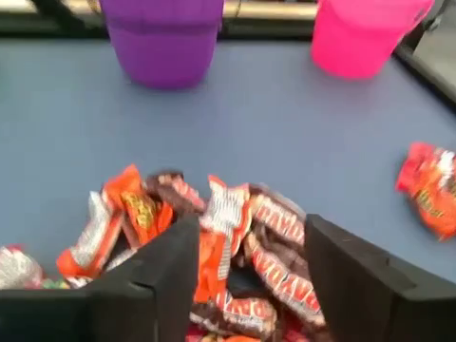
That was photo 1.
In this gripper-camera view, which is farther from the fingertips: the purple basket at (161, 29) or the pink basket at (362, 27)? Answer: The pink basket
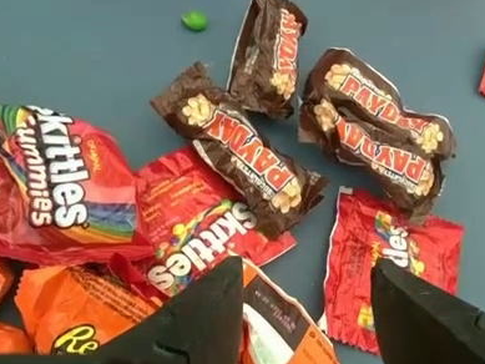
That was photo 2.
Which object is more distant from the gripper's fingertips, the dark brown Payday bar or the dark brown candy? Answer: The dark brown candy
